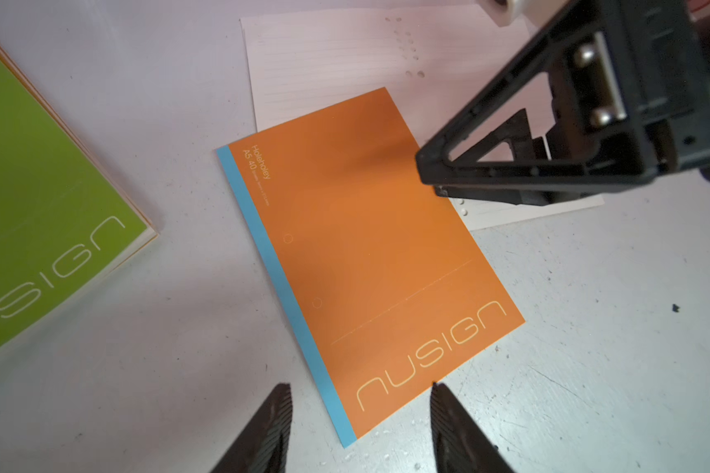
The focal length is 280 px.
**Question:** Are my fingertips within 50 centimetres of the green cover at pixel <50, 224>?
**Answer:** yes

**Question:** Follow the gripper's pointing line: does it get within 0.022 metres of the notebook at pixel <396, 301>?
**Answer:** no

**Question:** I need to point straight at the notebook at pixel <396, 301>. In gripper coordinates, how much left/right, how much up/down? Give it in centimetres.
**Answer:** Go 2.8 centimetres right and 3.8 centimetres down.

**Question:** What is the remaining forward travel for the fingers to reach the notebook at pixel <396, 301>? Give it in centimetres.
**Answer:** The notebook at pixel <396, 301> is 10.0 centimetres ahead.

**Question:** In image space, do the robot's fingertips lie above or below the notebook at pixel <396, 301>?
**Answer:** In the frame, the robot's fingertips are below the notebook at pixel <396, 301>.

